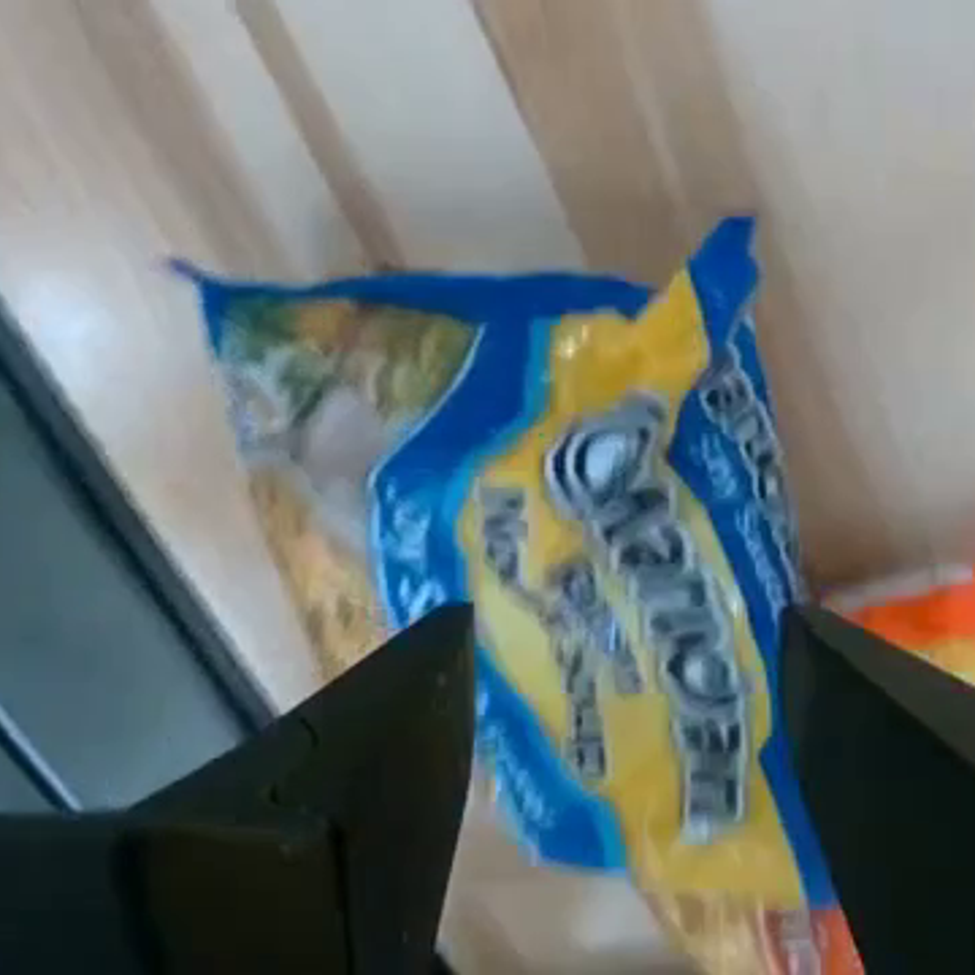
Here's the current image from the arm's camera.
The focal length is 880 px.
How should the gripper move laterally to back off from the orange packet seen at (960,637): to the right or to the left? left
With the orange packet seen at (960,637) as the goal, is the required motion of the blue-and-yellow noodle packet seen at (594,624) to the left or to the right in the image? right
